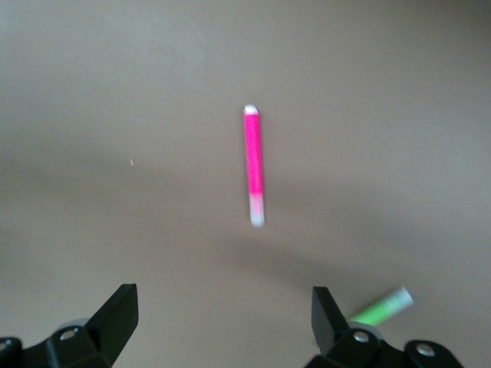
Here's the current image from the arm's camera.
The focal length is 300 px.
> Tell me if the green pen seen at (397, 300) is on the left or right side of the fingertips as seen in the image.
Right.
> If the robot picked up the green pen seen at (397, 300), which way would it have to carry it in the image to reach the slim pink pen seen at (251, 115), down or up?
Up.
> What horizontal direction, left or right, takes the slim pink pen seen at (251, 115) to the green pen seen at (397, 300) in this picture?
Right.
